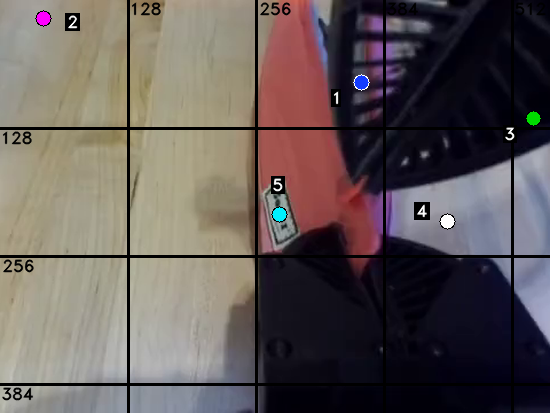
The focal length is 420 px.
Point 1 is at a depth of 12 cm.
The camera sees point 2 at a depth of 34 cm.
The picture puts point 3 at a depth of 11 cm.
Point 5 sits 21 cm from the camera.
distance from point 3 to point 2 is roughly 37 cm
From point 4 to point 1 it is 20 cm.
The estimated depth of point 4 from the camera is 30 cm.
